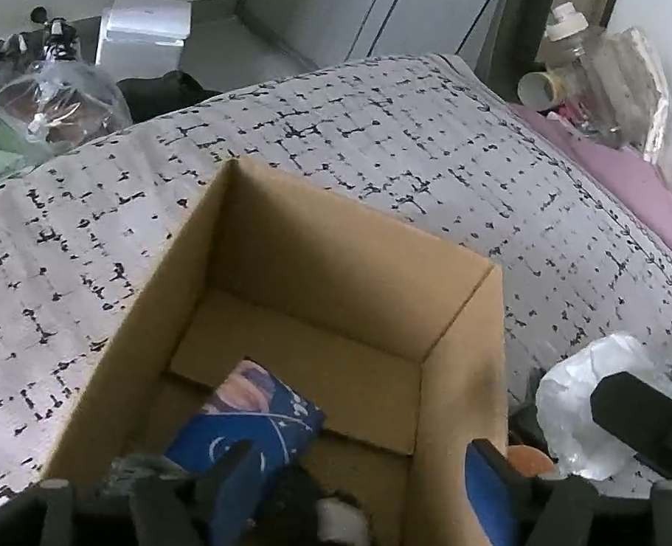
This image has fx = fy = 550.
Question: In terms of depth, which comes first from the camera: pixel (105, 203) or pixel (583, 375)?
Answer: Pixel (583, 375).

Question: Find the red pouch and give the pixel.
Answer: Not found.

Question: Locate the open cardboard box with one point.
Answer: (454, 344)

